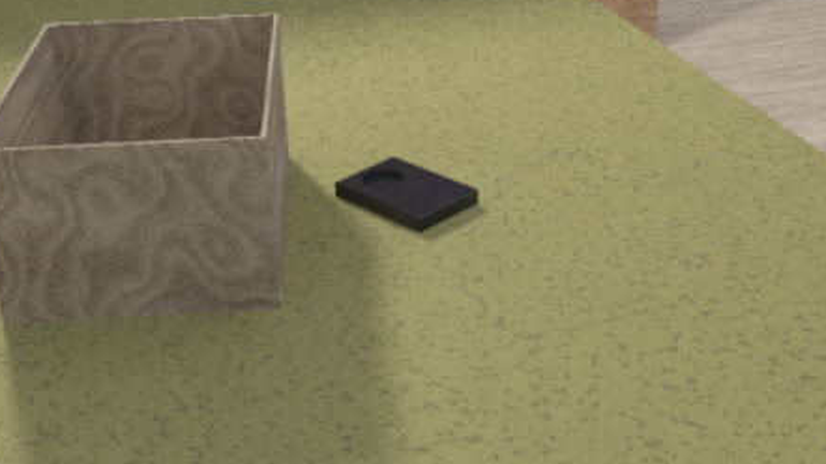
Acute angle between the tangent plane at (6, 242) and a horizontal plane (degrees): 90°
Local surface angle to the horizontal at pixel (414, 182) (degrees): 0°
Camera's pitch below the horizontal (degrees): 28°
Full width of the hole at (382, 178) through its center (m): 0.02 m
